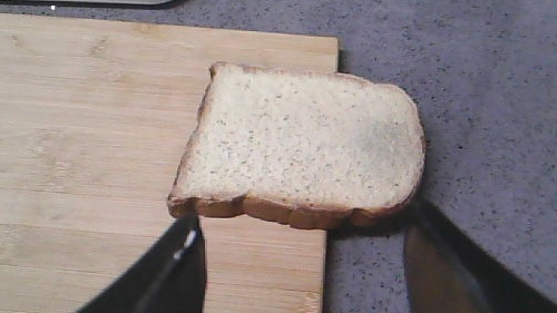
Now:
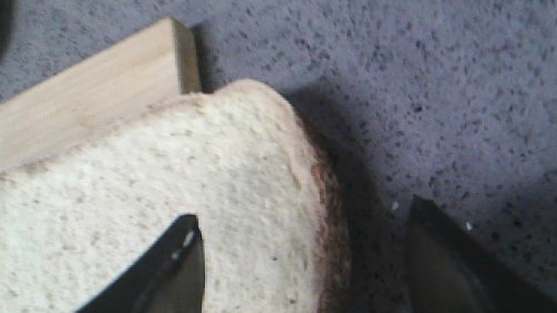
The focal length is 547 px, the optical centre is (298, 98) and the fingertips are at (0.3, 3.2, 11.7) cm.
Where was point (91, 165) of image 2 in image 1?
[290, 84]
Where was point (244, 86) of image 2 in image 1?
[393, 88]
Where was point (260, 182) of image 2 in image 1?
[391, 132]
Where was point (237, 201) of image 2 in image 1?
[377, 134]
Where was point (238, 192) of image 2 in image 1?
[378, 131]
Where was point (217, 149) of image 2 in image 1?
[370, 108]
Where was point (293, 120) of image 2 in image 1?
[416, 114]
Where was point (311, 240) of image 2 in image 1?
[414, 164]
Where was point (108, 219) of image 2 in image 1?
[297, 112]
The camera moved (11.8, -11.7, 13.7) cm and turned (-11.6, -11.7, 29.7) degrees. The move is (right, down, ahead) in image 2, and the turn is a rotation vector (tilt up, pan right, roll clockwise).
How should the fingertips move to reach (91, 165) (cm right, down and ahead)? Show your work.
Same point in image 1: (290, 84)
Lens distortion: small
Corrected for the turn = (290, 84) rotated by (11.6, 11.7, -29.7) degrees = (364, -49)
Disparity in x = 364 - 91 = 273 px
Pixels from centre = 364 - 298 = 66 px
Depth = (focal length × move right - pixels from centre × move ahead) / disparity = (547 × 11.8 - 66 × 13.7) / 273 = (6454.6 - 904.2) / 273 = 5550.4 / 273 = 20.3 cm
Right of the camera = (x - centre x) × depth / focal length = (91 - 298) × 20.3 / 547 = -7.7 cm
Down from the camera = (y - centre y) × depth / focal length = (165 - 98) × 20.3 / 547 = 2.5 cm
Offset = (right, down, depth) - fingertips = (-7.7, 2.5, 20.3) - (0.3, 3.2, 11.7) = (-8.0, -0.7, 8.6) cm
Between the fingers? no
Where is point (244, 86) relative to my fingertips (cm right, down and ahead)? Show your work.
Same point in image 1: (393, 88)
Lens distortion: small
Corrected for the turn = (393, 88) rotated by (11.6, 11.7, -29.7) degrees = (465, -105)
Disparity in x = 465 - 244 = 221 px
Pixels from centre = 465 - 298 = 167 px
Depth = (focal length × move right - pixels from centre × move ahead) / disparity = (547 × 11.8 - 167 × 13.7) / 221 = (6454.6 - 2287.9) / 221 = 4166.7 / 221 = 18.9 cm
Right of the camera = (x - centre x) × depth / focal length = (244 - 298) × 18.9 / 547 = -1.9 cm
Down from the camera = (y - centre y) × depth / focal length = (86 - 98) × 18.9 / 547 = -0.4 cm
Offset = (right, down, depth) - fingertips = (-1.9, -0.4, 18.9) - (0.3, 3.2, 11.7) = (-2.2, -3.6, 7.2) cm
Between the fingers? no
